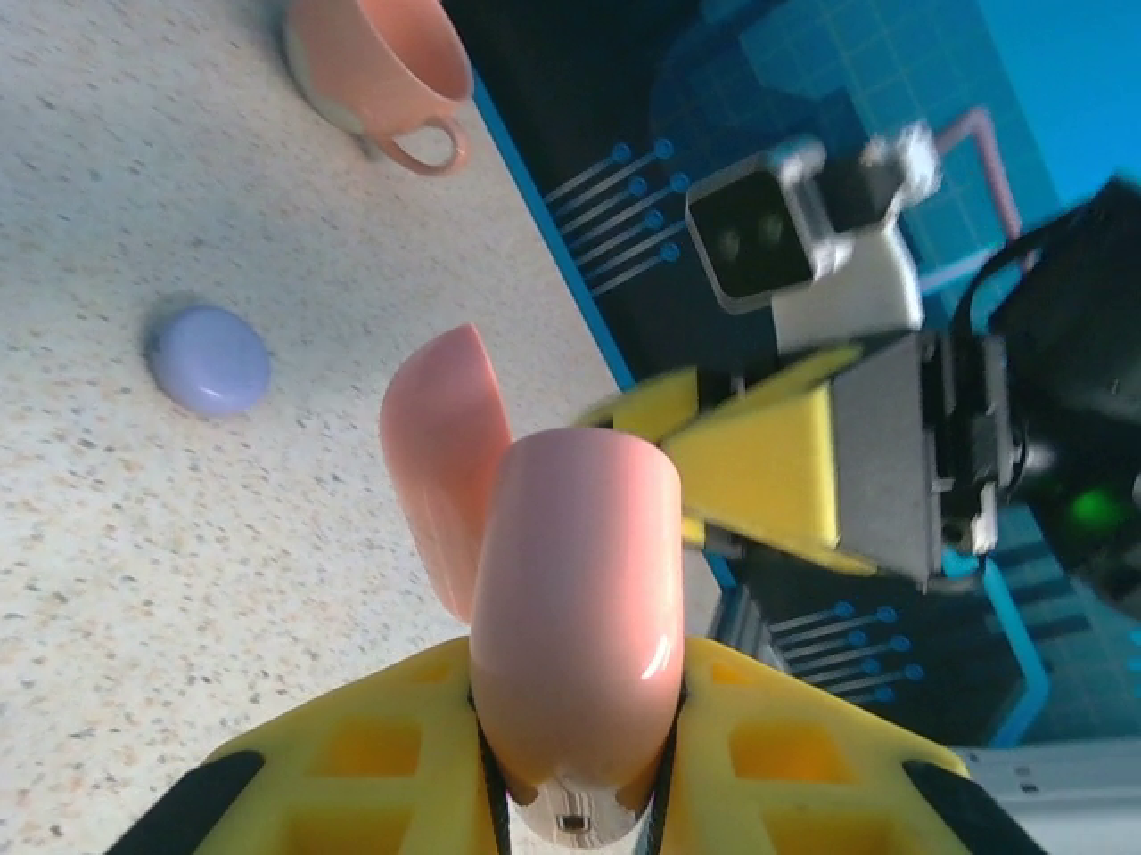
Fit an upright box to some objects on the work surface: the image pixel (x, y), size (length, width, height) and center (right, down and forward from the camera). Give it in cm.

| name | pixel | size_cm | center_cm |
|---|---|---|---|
| purple round lid | [211, 362] | [4.5, 4.1, 1.9] | [-15.5, -2.5, 29.2] |

